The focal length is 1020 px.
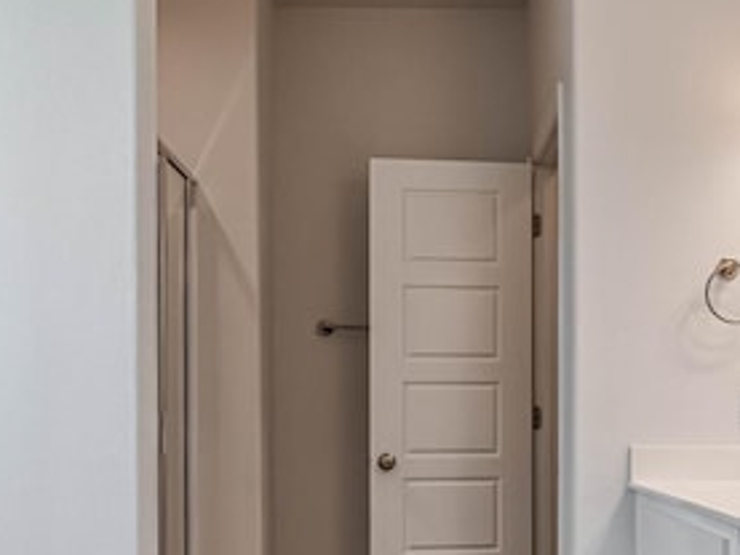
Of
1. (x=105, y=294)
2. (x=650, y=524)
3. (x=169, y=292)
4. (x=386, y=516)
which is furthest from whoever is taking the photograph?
(x=386, y=516)

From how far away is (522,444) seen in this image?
3.69 meters

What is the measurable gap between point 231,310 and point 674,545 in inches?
71.4

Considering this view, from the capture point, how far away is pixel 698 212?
2735 mm

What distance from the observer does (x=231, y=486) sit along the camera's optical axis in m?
3.46

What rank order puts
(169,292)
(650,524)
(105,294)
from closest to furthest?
(105,294)
(650,524)
(169,292)

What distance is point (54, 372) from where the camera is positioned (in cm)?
196

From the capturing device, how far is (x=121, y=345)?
1966 millimetres

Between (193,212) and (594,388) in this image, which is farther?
(193,212)

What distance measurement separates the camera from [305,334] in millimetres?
3966

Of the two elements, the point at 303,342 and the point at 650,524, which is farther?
the point at 303,342

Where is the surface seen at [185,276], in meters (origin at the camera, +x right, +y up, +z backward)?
(-0.56, 0.00, -3.23)

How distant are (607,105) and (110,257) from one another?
1.44 metres

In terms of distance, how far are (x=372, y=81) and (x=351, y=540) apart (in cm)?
178

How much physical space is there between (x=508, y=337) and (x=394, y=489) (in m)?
0.70

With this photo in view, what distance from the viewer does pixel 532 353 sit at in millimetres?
3735

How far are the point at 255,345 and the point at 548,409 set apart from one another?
3.55 feet

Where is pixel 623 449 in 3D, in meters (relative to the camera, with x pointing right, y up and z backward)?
(0.68, -0.46, -2.66)

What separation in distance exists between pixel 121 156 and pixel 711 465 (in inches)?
65.2

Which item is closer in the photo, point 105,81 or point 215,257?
point 105,81

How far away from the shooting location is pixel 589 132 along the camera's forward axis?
9.10 feet

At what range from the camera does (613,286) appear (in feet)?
8.90

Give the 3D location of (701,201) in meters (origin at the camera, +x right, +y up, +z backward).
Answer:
(0.89, 0.20, -2.74)
